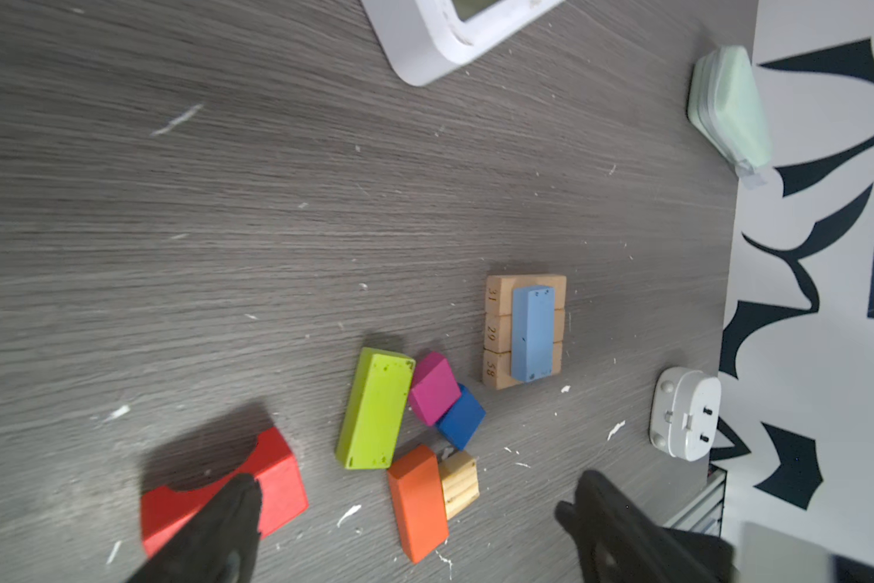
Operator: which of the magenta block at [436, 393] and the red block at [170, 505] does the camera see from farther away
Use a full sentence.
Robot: In terms of distance to the camera, between the magenta block at [436, 393] and the red block at [170, 505] the larger belongs to the magenta block.
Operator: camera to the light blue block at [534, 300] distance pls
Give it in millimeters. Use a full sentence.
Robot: From the viewpoint of this photo, the light blue block at [534, 300] is 265 millimeters away.
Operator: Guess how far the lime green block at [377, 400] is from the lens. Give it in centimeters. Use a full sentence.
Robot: In this image, the depth of the lime green block at [377, 400] is roughly 21.7 centimeters.
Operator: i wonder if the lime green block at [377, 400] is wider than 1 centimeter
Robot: yes
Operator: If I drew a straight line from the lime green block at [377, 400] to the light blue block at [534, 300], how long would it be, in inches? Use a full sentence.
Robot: distance from the lime green block at [377, 400] to the light blue block at [534, 300] is roughly 4.8 inches
